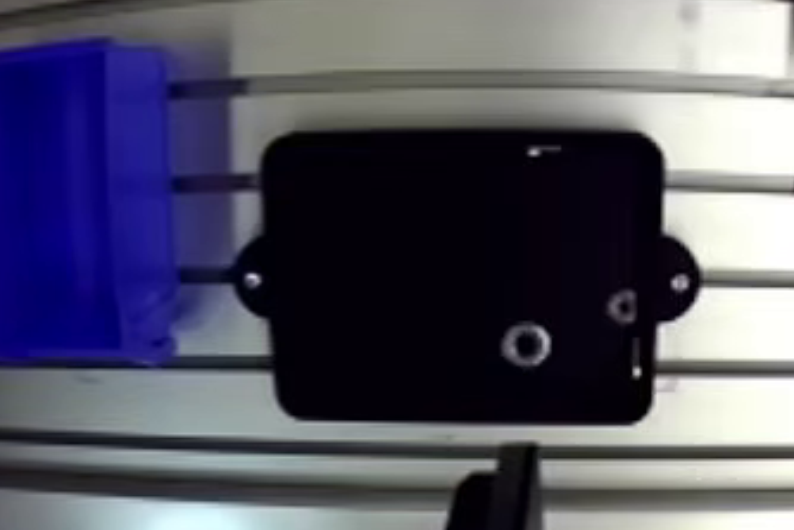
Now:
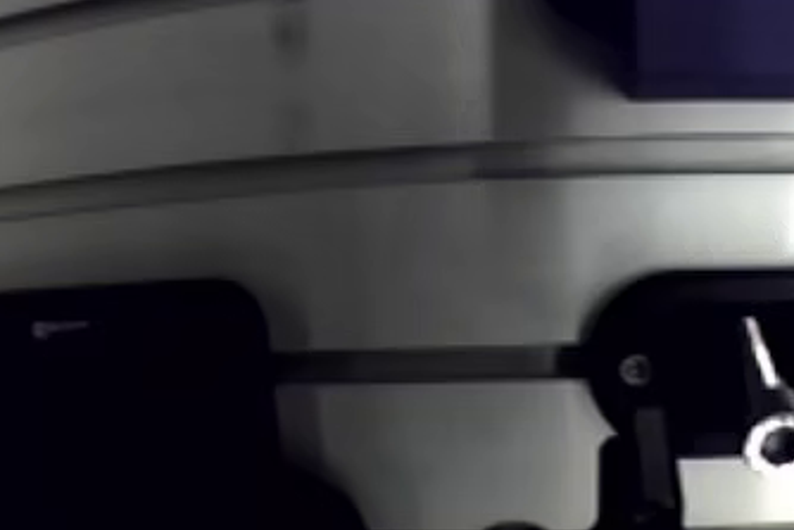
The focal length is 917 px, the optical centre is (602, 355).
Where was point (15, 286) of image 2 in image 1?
[495, 126]
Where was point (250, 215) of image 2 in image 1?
[657, 101]
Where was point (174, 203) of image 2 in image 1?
[611, 90]
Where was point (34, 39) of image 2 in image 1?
out of view
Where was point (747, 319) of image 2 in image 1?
out of view
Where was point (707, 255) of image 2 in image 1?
out of view
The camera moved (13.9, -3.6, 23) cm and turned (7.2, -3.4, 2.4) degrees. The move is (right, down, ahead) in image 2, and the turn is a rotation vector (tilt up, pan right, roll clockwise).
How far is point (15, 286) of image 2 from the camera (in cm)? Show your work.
Same point in image 1: (495, 126)
Lens distortion: too large to triangulate
Depth ≈ 22.2 cm
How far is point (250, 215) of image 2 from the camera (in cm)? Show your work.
Same point in image 1: (657, 101)
Lens distortion: too large to triangulate
Depth ≈ 21.8 cm
